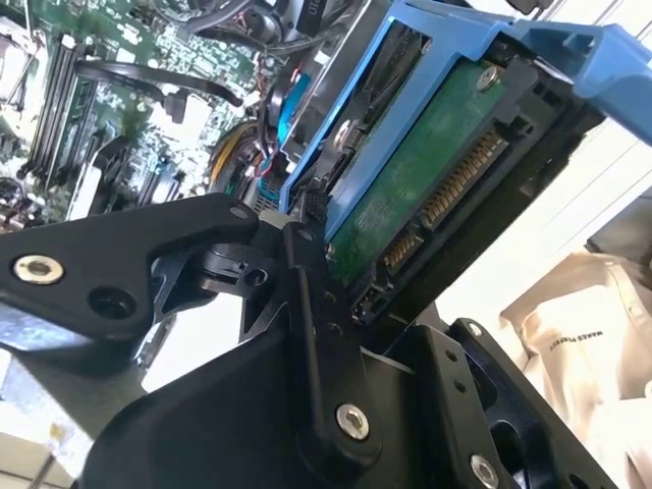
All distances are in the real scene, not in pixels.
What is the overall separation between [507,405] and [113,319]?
9.0 centimetres

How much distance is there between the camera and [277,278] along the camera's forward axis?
108mm

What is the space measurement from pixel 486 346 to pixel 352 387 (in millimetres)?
56

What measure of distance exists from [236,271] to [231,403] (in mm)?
44

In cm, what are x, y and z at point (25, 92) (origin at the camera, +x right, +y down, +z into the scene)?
(-27.2, -13.8, 36.3)

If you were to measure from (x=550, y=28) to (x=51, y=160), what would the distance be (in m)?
0.44

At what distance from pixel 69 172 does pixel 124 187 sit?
51 mm

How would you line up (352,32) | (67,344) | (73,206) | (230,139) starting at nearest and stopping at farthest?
(67,344) → (352,32) → (230,139) → (73,206)

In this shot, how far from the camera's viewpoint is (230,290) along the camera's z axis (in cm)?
10.5

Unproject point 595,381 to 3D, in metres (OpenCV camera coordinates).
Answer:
(0.383, 0.195, 0.565)

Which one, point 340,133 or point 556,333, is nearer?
point 340,133

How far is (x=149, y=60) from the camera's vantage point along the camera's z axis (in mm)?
347

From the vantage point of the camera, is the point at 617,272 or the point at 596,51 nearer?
the point at 596,51

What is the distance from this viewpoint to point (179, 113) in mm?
200

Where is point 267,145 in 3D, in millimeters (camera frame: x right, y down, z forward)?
(-44, -76, 310)

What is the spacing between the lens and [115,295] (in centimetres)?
6.7

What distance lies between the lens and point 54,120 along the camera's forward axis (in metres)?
0.37

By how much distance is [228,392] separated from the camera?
6.6 centimetres

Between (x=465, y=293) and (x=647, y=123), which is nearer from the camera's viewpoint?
(x=647, y=123)

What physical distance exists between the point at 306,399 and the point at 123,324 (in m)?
0.03

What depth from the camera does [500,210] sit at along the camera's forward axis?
8.7cm

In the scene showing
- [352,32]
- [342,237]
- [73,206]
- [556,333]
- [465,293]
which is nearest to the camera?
[342,237]

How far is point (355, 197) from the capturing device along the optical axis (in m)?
0.13
